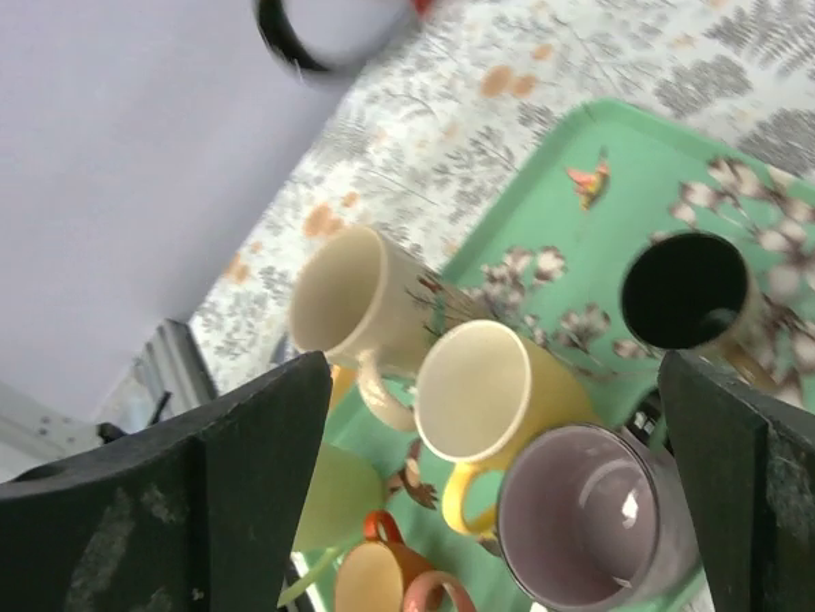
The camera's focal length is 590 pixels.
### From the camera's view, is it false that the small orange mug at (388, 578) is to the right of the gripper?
yes

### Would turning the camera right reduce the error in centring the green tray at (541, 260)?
yes

